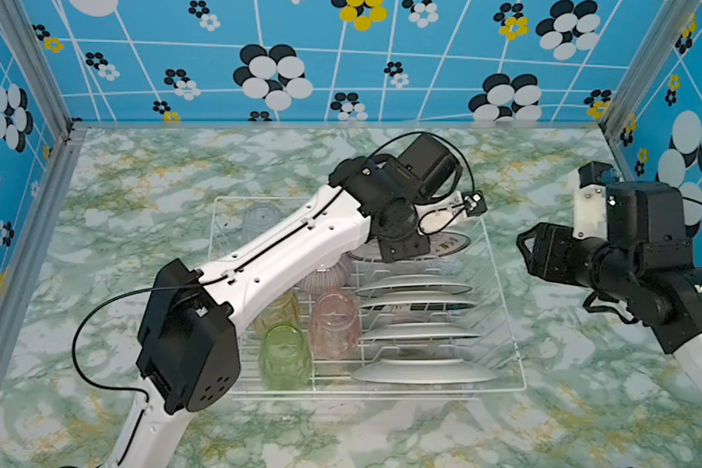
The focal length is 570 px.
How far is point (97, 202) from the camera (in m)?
1.102
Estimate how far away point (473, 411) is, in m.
0.852
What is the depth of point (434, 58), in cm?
114.0
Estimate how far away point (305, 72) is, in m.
1.178
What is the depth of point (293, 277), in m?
0.559
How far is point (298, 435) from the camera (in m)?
0.834
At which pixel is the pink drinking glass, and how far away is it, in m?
(328, 329), 0.822 m
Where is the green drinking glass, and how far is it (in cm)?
(283, 368), 79.5 cm
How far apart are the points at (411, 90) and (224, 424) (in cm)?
74.1
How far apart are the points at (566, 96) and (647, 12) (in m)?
0.219
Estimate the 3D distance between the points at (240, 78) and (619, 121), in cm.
80.3
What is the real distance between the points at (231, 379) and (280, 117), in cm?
77.3
